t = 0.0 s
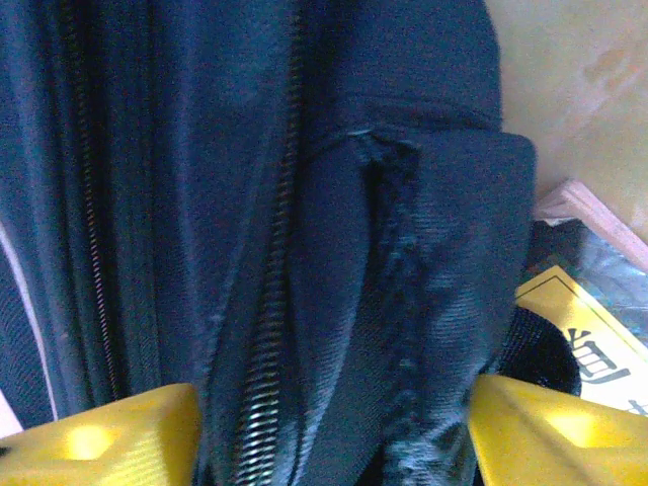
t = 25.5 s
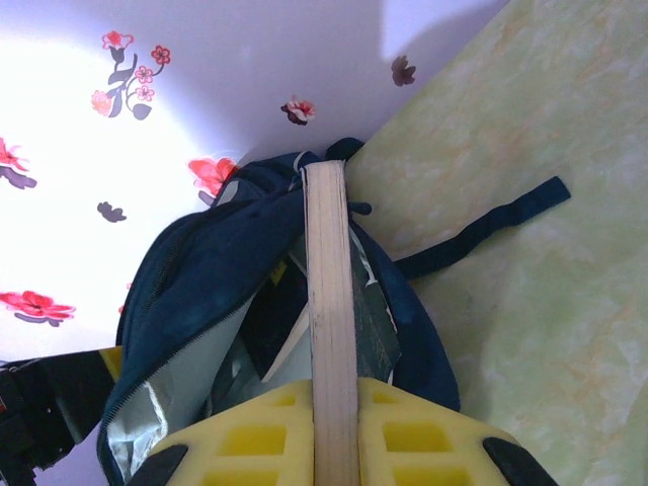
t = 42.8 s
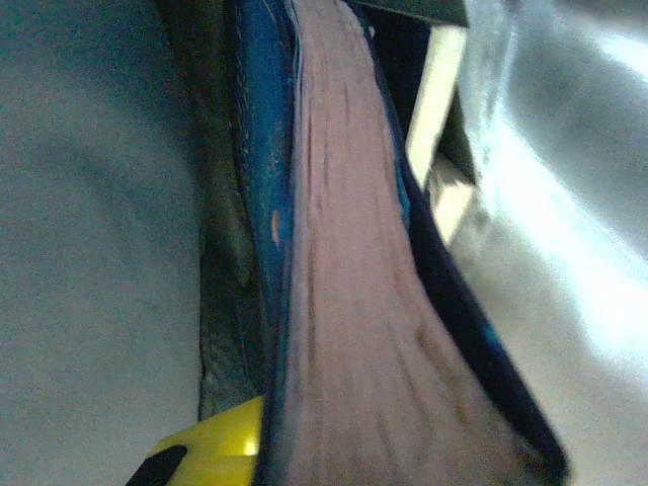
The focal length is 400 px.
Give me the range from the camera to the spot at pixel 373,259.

63 mm

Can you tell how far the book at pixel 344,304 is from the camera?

59 mm

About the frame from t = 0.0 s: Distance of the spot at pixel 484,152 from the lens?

86 mm

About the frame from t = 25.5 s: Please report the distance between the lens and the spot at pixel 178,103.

495 mm

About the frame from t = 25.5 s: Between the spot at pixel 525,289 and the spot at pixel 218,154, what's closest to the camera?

The spot at pixel 525,289

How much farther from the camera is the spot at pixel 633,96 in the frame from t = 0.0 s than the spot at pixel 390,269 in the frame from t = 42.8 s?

21 mm

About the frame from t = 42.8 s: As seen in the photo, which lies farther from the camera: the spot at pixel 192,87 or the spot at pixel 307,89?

The spot at pixel 192,87

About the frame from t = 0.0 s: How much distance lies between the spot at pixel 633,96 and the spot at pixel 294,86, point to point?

74 mm

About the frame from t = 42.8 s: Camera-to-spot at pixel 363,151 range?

71 mm

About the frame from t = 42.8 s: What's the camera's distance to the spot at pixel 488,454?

50 mm

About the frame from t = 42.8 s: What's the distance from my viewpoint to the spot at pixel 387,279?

61 mm

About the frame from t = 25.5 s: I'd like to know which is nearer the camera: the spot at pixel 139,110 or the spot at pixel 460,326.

The spot at pixel 460,326

